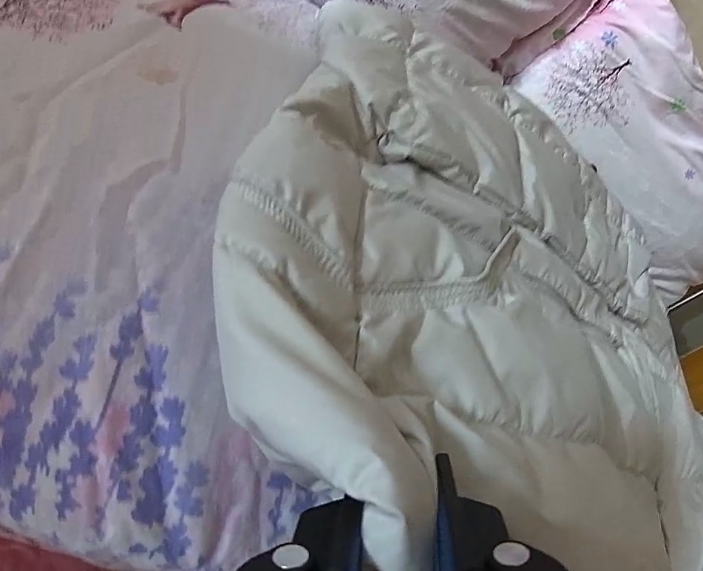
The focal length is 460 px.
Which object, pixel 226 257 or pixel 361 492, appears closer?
pixel 361 492

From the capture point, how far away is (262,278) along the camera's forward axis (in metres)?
0.133

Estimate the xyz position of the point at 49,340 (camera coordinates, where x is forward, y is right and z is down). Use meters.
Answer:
(0.116, -0.093, 0.012)

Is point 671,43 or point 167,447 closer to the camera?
point 167,447

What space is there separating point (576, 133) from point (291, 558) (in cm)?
60.7

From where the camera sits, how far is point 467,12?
0.432 metres

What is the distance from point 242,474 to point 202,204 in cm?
11.1

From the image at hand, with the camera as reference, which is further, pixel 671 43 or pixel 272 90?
pixel 671 43

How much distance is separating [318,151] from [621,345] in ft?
0.873

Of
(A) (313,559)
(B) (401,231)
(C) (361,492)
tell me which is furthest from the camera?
(B) (401,231)

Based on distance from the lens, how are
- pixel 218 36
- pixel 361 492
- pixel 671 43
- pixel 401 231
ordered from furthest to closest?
pixel 671 43, pixel 218 36, pixel 401 231, pixel 361 492

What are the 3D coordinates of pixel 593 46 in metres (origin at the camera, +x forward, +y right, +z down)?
(0.479, 0.304, -0.335)

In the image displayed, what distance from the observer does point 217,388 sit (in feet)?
0.468

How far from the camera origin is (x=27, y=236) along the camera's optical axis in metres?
0.126

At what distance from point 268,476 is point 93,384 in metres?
0.064

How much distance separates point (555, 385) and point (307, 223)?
12.2 centimetres

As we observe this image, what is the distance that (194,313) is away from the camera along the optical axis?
15.5cm

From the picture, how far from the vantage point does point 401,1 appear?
411mm

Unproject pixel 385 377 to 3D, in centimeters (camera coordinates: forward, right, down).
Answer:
(14.1, 1.1, 2.9)

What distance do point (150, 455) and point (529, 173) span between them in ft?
0.941

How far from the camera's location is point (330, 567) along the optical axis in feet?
0.240

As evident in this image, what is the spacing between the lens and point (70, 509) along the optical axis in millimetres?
95

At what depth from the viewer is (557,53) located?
1.661 ft
